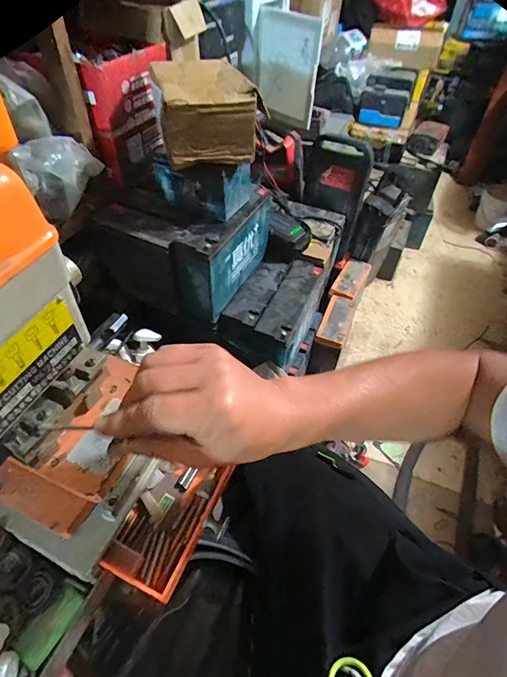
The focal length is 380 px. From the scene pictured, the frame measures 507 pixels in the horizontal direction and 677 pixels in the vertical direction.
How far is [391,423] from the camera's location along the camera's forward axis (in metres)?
0.33

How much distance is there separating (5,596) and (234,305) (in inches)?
23.18

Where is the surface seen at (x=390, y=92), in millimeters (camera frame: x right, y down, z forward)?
(422, -754, 1172)

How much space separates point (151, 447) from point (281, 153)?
3.246 feet

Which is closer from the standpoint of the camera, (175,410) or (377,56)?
(175,410)

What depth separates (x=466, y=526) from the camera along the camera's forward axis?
812mm

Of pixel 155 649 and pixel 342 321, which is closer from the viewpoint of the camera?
pixel 155 649

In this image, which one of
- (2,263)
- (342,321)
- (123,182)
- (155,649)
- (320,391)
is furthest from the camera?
(342,321)

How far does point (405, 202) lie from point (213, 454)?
102.9 cm

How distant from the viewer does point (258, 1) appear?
2.998ft

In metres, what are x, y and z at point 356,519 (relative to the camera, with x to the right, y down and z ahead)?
(0.138, 0.242, 0.513)

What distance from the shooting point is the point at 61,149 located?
1.860 ft

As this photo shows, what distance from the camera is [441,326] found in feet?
4.00

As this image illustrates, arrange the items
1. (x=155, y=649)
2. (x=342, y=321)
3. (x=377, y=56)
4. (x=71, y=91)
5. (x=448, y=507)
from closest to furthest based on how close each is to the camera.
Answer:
1. (x=155, y=649)
2. (x=71, y=91)
3. (x=448, y=507)
4. (x=342, y=321)
5. (x=377, y=56)

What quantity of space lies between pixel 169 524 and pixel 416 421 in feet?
0.80

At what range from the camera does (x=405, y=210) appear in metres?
1.07

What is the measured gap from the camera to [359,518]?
514mm

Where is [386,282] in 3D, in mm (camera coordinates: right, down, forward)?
(469, -197, 1347)

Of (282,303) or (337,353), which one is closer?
(282,303)

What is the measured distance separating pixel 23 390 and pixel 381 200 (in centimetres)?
103.3

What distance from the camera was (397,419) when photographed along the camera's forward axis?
33.5 centimetres

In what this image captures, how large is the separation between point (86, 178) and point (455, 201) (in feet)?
4.75

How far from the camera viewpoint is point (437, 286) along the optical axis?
4.354 feet
